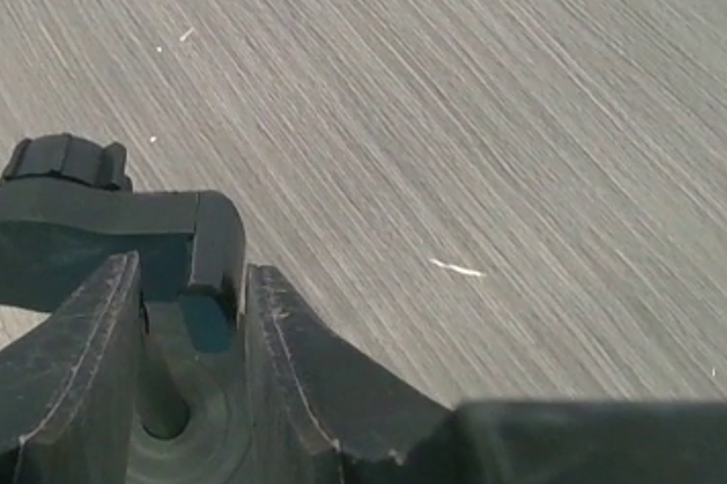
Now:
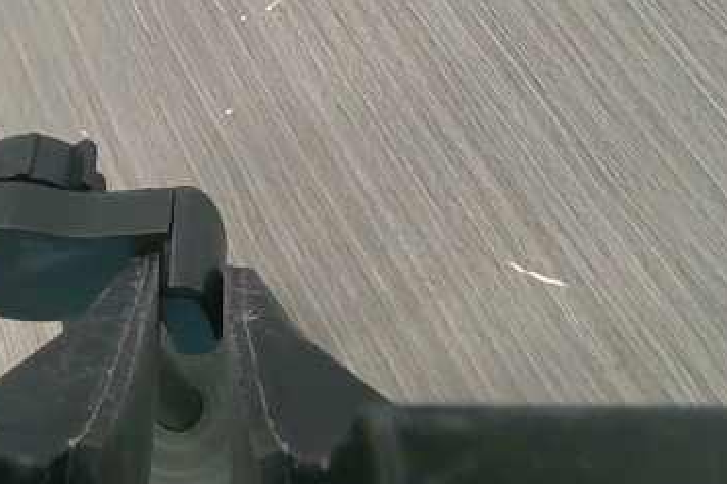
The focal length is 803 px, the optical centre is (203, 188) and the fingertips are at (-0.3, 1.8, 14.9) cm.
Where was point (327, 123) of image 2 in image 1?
[249, 143]
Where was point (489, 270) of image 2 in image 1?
[413, 268]
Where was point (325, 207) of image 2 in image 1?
[255, 223]
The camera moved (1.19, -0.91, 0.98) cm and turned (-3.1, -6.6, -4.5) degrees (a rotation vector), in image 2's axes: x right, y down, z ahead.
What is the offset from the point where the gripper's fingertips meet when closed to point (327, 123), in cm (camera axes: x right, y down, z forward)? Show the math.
Same point in image 1: (249, 143)
Lens distortion: small
Corrected for the turn = (249, 143) rotated by (3.1, 6.6, 4.5) degrees = (348, 106)
Parallax in x = 348 − 327 = 21 px
Pixels from centre = 348 − 203 = 145 px
Depth = (focal length × move right − pixels from centre × move ahead) ÷ parallax = (803 × 1.19 − 145 × 0.98) ÷ 21 = (955.57 − 142.1) ÷ 21 = 813.47 ÷ 21 = 38.7 cm
Right of the camera = (x − centre x) × depth ÷ focal length = (327 − 203) × 38.7 ÷ 803 = 6.0 cm
Down from the camera = (y − centre y) × depth ÷ focal length = (123 − 188) × 38.7 ÷ 803 = -3.1 cm
From the fingertips = (right, down, depth) − fingertips = (6.0, -3.1, 38.7) − (-0.3, 1.8, 14.9) = (6.3, -4.9, 23.8) cm
Between the fingers? no
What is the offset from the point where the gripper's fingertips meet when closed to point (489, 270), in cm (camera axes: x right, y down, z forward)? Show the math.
Same point in image 1: (413, 268)
Lens distortion: small
Corrected for the turn = (413, 268) rotated by (3.1, 6.6, 4.5) degrees = (509, 247)
Parallax in y = 247 − 270 = -23 px
Pixels from centre = 247 − 188 = 59 px
Depth = (focal length × move down − pixels from centre × move ahead) ÷ parallax = (803 × (-0.91) − 59 × 0.98) ÷ (-23) = (-730.73 − 57.82) ÷ (-23) = -788.55 ÷ (-23) = 34.3 cm
Right of the camera = (x − centre x) × depth ÷ focal length = (489 − 203) × 34.3 ÷ 803 = 12.2 cm
Down from the camera = (y − centre y) × depth ÷ focal length = (270 − 188) × 34.3 ÷ 803 = 3.5 cm
From the fingertips = (right, down, depth) − fingertips = (12.2, 3.5, 34.3) − (-0.3, 1.8, 14.9) = (12.5, 1.7, 19.4) cm
Between the fingers? no
